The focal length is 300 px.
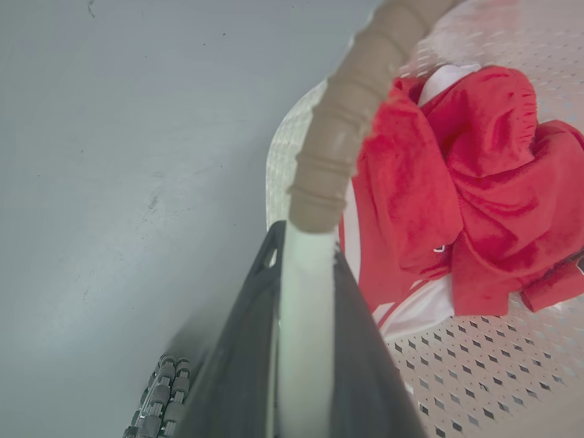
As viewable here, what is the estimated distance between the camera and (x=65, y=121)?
1.323 ft

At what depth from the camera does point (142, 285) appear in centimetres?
45.5

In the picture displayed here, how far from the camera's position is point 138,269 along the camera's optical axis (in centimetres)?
45.0

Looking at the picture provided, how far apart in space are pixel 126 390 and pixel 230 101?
1.550 feet

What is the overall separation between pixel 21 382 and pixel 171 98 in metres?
0.474

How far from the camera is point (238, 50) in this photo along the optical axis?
1.399 ft

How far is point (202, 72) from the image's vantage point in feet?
1.396

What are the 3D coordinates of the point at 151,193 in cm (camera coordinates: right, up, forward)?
(-20.2, 3.6, 43.7)

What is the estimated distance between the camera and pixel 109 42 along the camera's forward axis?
0.404m

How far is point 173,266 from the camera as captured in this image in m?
0.461

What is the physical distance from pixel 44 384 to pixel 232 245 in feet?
1.136

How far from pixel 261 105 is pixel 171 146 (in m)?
0.143

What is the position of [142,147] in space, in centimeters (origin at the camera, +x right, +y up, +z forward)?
(-21.0, 10.1, 42.5)

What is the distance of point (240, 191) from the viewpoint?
0.465m

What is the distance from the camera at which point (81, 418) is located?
0.468 m

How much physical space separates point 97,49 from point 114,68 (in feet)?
0.110

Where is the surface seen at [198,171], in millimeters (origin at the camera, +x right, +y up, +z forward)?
(-138, 71, 445)

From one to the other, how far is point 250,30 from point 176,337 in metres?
0.477
